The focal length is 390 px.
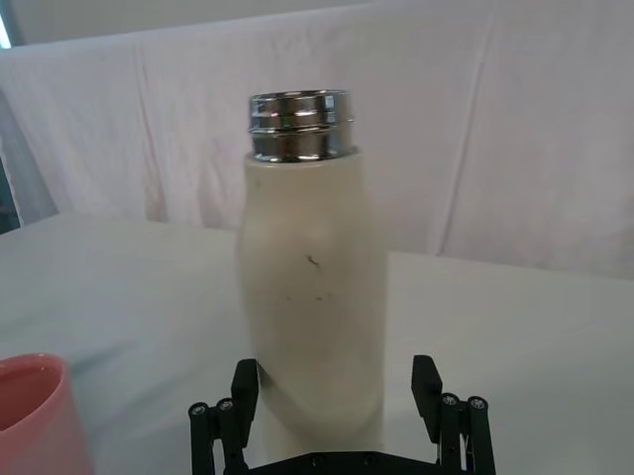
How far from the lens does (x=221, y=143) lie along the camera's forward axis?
2.048ft

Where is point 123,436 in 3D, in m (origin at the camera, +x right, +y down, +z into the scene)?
(-0.140, 0.138, 0.275)

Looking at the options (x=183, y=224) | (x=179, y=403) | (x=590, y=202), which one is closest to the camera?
(x=179, y=403)

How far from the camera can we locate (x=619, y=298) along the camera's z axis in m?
0.406

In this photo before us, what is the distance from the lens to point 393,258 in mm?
519

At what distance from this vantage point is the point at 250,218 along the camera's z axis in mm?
148

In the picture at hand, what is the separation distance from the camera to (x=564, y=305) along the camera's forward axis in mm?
400

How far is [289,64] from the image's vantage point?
53.3 centimetres

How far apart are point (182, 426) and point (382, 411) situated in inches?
5.73

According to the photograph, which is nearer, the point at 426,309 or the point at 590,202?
the point at 426,309

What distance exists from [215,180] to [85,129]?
0.289 metres

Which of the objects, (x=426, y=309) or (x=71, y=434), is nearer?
(x=71, y=434)

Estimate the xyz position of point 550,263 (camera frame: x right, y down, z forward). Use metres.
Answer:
(0.297, 0.026, 0.502)

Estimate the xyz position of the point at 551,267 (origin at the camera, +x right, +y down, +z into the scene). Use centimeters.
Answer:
(29.9, 3.1, 50.3)

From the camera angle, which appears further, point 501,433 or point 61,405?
point 501,433

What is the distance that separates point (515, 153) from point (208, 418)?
1.498 ft

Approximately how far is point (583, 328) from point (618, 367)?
5.4cm

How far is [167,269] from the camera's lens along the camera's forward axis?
52.2cm

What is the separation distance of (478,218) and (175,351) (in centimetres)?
39.6

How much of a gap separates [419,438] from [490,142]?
0.357 meters

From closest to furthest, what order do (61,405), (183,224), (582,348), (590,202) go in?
(61,405) → (582,348) → (590,202) → (183,224)

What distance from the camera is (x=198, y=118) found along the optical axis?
2.039 ft

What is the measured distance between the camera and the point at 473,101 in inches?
18.12
